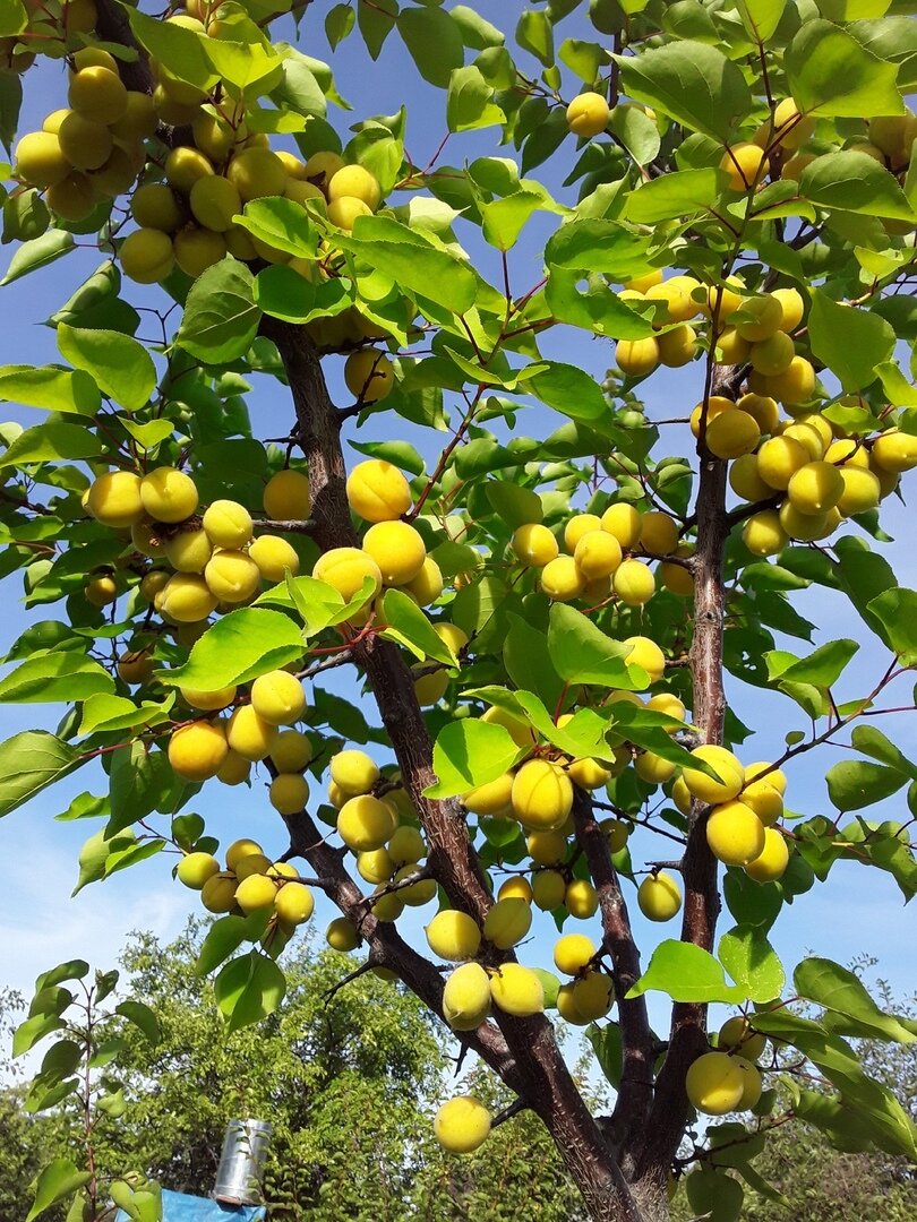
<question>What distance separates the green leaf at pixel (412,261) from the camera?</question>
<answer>Around 68.7 cm.</answer>
